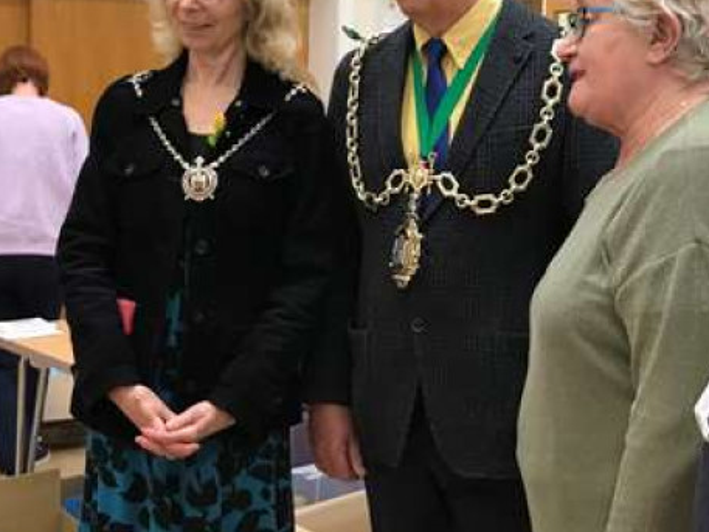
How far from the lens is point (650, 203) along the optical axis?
1.31 metres

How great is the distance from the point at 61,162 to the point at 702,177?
3.21 metres

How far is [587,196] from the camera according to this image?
1.73 meters

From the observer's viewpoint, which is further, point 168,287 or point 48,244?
point 48,244

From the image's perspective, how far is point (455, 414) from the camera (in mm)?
1752

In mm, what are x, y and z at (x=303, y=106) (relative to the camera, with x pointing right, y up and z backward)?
(-87, 273, -1946)

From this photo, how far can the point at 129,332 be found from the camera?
193 centimetres

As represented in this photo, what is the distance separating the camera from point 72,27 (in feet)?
17.1

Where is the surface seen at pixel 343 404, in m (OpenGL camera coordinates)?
(-0.02, -0.23, -1.94)

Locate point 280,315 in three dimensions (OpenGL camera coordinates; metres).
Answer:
(-0.12, -0.08, -1.89)

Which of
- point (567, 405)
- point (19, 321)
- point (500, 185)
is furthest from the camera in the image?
point (19, 321)

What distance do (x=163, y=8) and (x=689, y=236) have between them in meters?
1.10

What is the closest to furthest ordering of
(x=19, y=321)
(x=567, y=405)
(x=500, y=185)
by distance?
1. (x=567, y=405)
2. (x=500, y=185)
3. (x=19, y=321)

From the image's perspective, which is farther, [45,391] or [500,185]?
[45,391]

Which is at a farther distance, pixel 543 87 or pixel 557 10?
pixel 557 10

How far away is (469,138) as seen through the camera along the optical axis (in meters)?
1.77

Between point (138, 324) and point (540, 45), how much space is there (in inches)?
31.8

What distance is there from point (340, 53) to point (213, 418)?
428 cm

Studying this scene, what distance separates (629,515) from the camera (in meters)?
1.32

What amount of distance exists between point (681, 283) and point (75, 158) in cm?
327

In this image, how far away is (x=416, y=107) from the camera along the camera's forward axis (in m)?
1.87

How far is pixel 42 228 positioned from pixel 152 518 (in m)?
2.35

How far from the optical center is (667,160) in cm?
131
